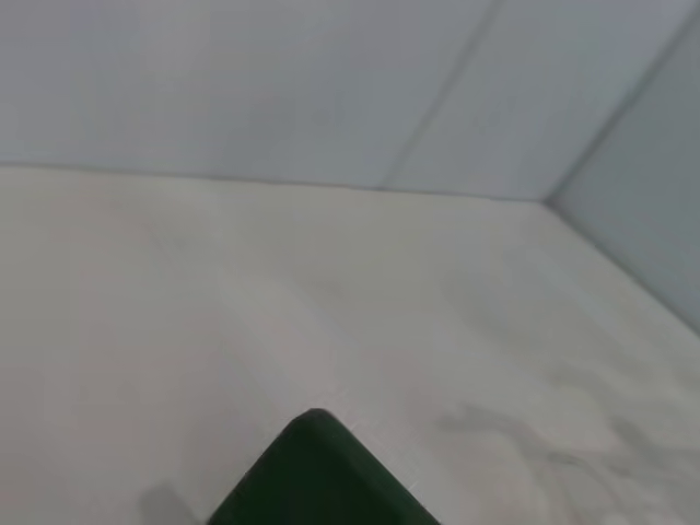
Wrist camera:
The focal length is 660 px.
Query: camera to the point at <611, 333> distance pls
Use centimetres. Reply in plain English.
Result: The camera is separated from the point at <611, 333> by 66.8 cm.
Query: What's the range from the camera to the point at <31, 287> in centimetres? Reply in plain English.
Result: Along the camera's viewing axis, the point at <31, 287> is 32.2 cm out.
Query: From the viewpoint of this shot, is the point at <553, 269> under 110 cm away? Write 1 for yes and 0 for no.
Result: 1
Query: Depth estimate for the point at <202, 504>, please. Use centimetres. Reply in plain English.
Result: The point at <202, 504> is at a depth of 27.9 cm.
Query: Let me check the distance from the point at <249, 225> to the point at <142, 424>. Use centimetres. Reply in plain English.
Result: The actual distance between the point at <249, 225> and the point at <142, 424> is close to 20.4 cm.
Query: Of the point at <142, 424> and the point at <249, 225>, which is a longer way from the camera? Reply in plain English.
Result: Of the point at <142, 424> and the point at <249, 225>, the more distant from the viewpoint is the point at <249, 225>.
Query: From this vantage point, how far off is the point at <680, 286> in centimetres? Reply in plain English.
Result: From where the picture was taken, the point at <680, 286> is about 78.6 cm away.
